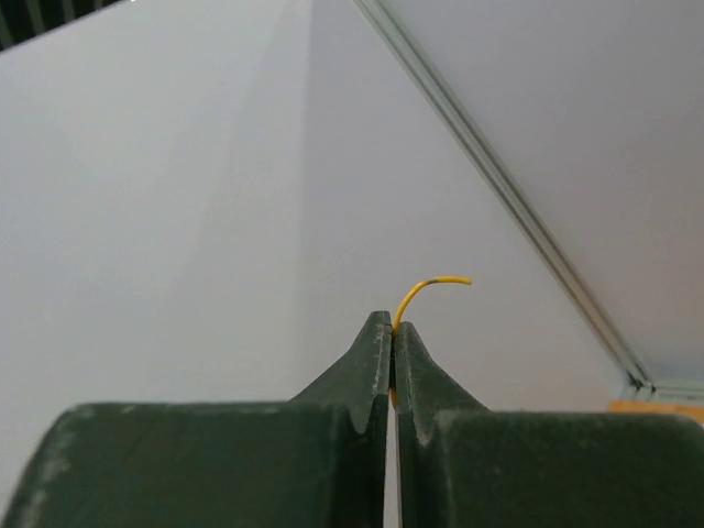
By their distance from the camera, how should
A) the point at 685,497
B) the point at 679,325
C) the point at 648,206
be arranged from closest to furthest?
1. the point at 685,497
2. the point at 648,206
3. the point at 679,325

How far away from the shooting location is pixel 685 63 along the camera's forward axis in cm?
48.6

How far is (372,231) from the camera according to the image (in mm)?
677

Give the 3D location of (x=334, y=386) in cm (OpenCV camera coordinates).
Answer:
(-0.3, 2.3, 9.0)

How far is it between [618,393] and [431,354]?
41.7 centimetres

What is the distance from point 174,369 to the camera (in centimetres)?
55.2

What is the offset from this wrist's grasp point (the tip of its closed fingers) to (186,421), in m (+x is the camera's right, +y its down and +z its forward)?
(-0.025, -0.009, -0.114)

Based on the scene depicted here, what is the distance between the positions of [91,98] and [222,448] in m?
0.633

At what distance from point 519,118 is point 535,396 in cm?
43.9

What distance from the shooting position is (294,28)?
0.677 m

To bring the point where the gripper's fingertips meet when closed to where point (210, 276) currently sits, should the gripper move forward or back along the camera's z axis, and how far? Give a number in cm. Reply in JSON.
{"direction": "forward", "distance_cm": 43.6}

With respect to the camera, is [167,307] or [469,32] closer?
[167,307]

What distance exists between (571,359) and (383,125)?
1.665ft

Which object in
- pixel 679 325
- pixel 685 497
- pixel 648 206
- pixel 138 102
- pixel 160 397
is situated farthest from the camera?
pixel 679 325

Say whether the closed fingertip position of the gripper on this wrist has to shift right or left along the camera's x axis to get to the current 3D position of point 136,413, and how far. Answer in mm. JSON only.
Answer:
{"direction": "left", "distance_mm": 29}

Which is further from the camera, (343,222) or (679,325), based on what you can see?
(679,325)

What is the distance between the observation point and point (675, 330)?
0.718 metres

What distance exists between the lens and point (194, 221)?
587 millimetres

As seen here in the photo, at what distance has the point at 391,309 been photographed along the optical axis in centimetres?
67.0

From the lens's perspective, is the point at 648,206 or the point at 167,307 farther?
the point at 648,206

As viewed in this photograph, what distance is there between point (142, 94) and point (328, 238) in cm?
28.0

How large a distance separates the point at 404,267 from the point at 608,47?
379 millimetres

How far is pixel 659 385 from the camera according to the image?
79.9cm

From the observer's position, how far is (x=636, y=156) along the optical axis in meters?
0.591

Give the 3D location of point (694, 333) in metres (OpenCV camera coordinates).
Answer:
(0.542, 0.110, 0.697)

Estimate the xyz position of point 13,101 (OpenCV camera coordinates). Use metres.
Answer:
(-0.354, -0.171, 0.533)

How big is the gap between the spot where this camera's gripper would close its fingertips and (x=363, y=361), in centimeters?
4.5
